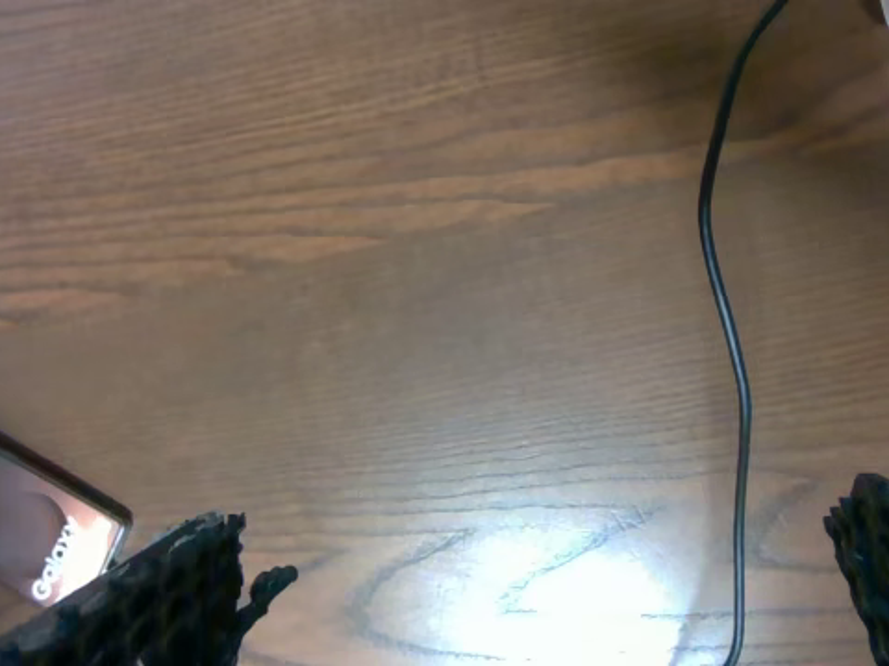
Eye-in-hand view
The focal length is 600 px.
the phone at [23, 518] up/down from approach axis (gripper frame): 20 cm down
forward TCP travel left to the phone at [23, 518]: 23 cm
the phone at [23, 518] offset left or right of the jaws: 32 cm to the left
